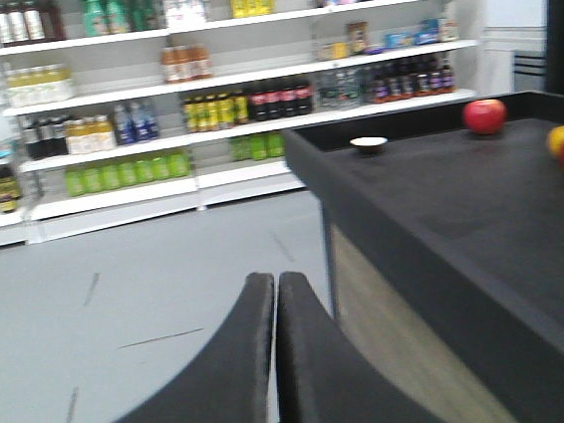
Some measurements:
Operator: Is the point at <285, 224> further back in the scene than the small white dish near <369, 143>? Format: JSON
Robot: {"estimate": true}
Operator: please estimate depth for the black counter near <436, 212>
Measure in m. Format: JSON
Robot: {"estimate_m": 0.84}
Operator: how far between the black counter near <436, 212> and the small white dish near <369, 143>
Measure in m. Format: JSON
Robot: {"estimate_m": 0.38}
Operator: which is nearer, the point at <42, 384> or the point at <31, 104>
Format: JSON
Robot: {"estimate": "point at <42, 384>"}
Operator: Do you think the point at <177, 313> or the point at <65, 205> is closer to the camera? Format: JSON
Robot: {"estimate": "point at <177, 313>"}
